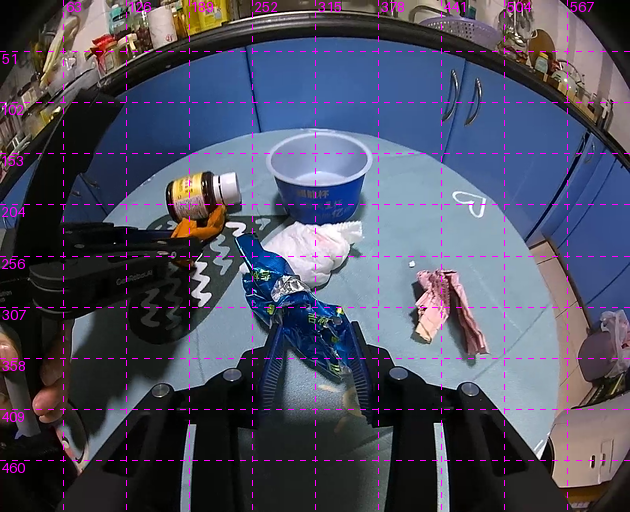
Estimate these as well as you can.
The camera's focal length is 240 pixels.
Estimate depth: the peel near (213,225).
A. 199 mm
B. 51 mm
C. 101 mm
A.
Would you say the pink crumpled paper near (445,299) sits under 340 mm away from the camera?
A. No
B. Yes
B.
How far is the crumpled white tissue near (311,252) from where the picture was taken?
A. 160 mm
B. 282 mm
A.
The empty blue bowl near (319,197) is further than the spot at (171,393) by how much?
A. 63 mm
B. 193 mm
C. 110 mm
C.
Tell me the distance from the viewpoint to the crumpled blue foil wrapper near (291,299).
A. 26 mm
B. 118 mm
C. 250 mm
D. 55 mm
B.
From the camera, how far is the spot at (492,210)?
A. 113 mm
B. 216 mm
B.
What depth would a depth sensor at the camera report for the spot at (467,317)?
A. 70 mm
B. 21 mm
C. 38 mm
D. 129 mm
D.
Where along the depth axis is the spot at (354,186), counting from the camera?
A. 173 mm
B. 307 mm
A.
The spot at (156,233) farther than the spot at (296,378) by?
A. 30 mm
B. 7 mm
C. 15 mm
A.
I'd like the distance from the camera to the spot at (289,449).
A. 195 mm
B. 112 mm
B.
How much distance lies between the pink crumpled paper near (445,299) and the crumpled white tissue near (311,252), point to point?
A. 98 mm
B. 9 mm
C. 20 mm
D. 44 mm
A.
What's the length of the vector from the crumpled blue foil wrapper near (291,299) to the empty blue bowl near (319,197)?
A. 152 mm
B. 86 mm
B.
